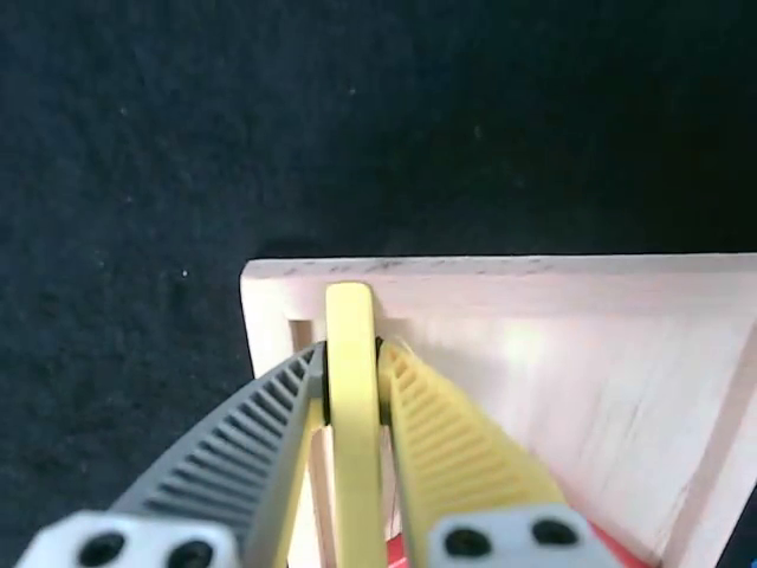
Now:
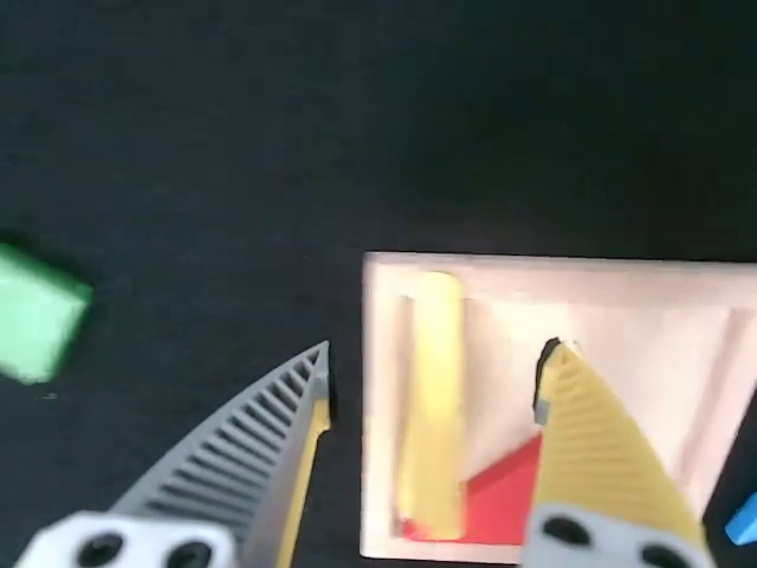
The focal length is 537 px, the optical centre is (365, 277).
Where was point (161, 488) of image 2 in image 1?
on the gripper
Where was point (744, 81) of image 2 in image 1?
out of view
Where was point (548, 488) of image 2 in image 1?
on the gripper
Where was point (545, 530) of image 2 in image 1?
on the gripper
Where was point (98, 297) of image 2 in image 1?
out of view
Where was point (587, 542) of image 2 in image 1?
on the gripper
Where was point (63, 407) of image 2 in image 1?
out of view
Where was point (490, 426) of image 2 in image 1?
hidden
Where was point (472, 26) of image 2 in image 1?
out of view
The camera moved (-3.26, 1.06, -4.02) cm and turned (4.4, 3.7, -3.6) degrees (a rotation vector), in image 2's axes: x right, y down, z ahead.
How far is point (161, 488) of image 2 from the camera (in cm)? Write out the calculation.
In image 1: it moves with the camera, so can't triangulate
Depth ≈ 8.3 cm
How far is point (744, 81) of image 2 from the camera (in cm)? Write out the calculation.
In image 1: out of view, so can't triangulate
Depth ≈ 13.0 cm
